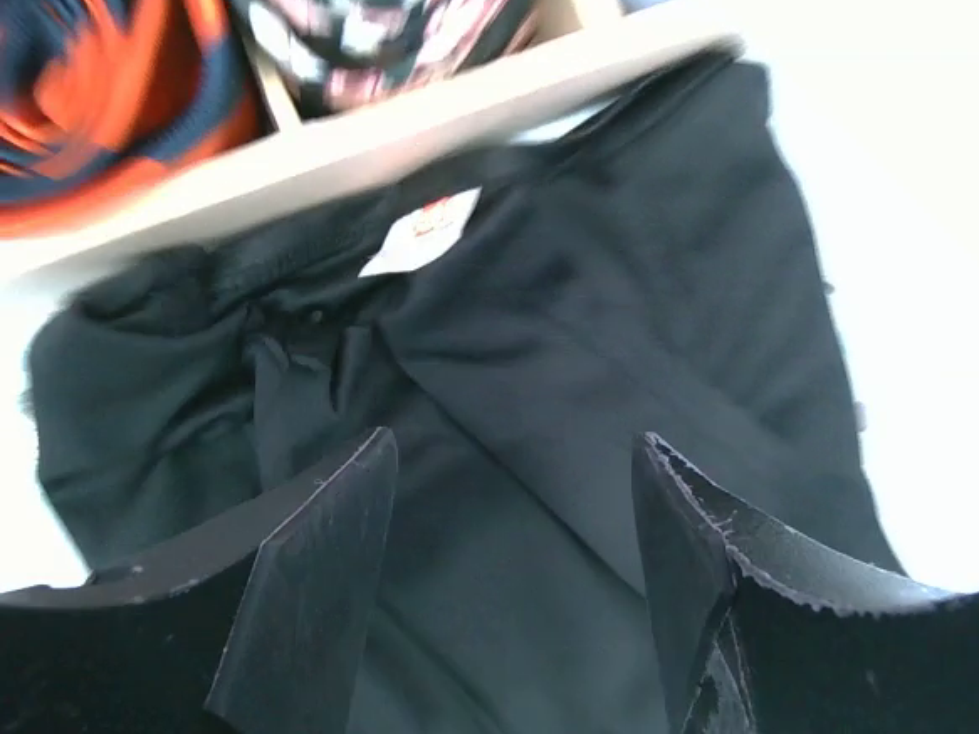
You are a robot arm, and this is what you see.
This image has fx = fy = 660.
**Please estimate how far the black cloth located at <628, 289> lies ahead of the gripper tips along its pointing axis. A rough figure will do.**
About 7 cm.

**Current distance from fingertips to the white label located at <420, 237>? A rough figure will do.**
About 8 cm.

**Test item: indicate whether the black cloth located at <628, 289> is located left or right of the gripper.**
Right.

